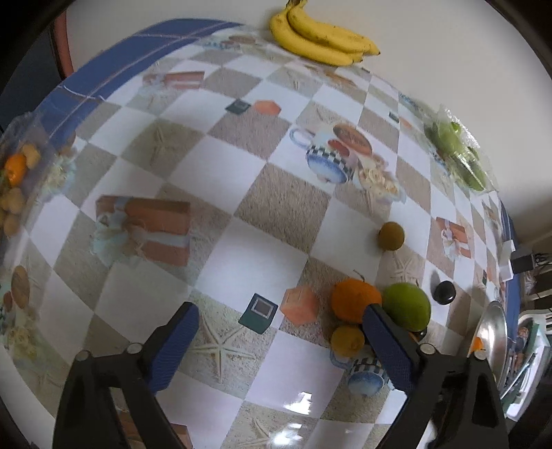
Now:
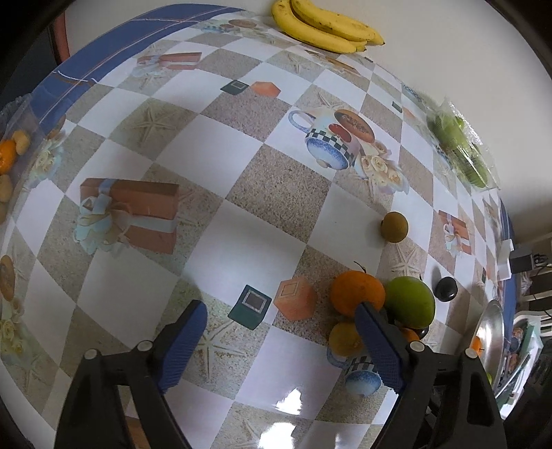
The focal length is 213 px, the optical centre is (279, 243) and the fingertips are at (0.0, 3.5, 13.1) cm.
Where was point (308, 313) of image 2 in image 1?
[311, 318]
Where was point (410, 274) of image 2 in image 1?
[408, 280]
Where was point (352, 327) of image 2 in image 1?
[353, 331]
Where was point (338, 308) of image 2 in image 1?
[337, 313]
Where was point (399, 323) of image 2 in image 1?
[400, 326]
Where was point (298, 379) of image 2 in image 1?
[304, 379]
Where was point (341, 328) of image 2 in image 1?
[341, 332]
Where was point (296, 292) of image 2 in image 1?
[300, 299]
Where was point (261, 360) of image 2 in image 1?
[269, 361]
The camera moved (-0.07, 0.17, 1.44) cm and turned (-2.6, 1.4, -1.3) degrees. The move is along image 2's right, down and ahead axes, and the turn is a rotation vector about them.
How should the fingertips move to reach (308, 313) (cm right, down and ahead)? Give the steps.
Same point in image 1: (311, 318)
Lens distortion: small
Without the rotation = (311, 318) rotated by (2.6, -1.4, 1.3) degrees = (304, 308)
Parallax in y = 308 - 313 = -5 px, too small to triangulate
Estimated depth ≈ 14.2 cm
Right of the camera ≈ 2.0 cm
Down from the camera ≈ 4.9 cm
From the fingertips = (right, down, depth) - fingertips = (2.0, 4.9, 14.2) - (0.0, 3.5, 13.1) = (2.0, 1.4, 1.1) cm
Is that point where the fingertips would close? maybe
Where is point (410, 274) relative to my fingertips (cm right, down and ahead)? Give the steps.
Same point in image 1: (408, 280)
Lens distortion: large, but it has little effect on this depth
Without the rotation = (408, 280) rotated by (2.6, -1.4, 1.3) degrees = (399, 272)
Parallax in x = 399 - 410 = -11 px
Pixels from centre = 399 - 279 = 120 px
Depth = (focal length × move right - pixels from centre × move ahead) / parallax = (213 × (-0.07) - 120 × 1.44) / (-11) = (-14.91 - 172.8) / (-11) = -187.71 / (-11) = 17.1 cm
Right of the camera ≈ 12.3 cm
Down from the camera ≈ 2.9 cm
From the fingertips = (right, down, depth) - fingertips = (12.3, 2.9, 17.1) - (0.0, 3.5, 13.1) = (12.3, -0.6, 4.0) cm
Is that point where the fingertips would close? no
